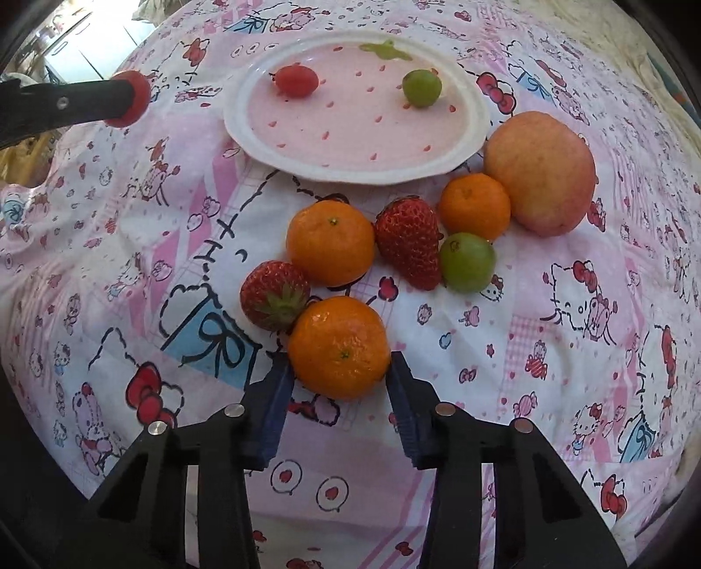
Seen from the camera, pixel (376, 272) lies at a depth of 14.1 centimetres.
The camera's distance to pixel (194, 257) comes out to 13.9 centimetres.
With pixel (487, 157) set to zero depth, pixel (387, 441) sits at -2.2 centimetres.
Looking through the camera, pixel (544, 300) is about 12.6 centimetres away.
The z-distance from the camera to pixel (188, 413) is 11.6 centimetres.
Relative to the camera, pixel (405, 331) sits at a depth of 13.2 centimetres.
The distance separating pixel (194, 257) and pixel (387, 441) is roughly 14.2 centimetres.
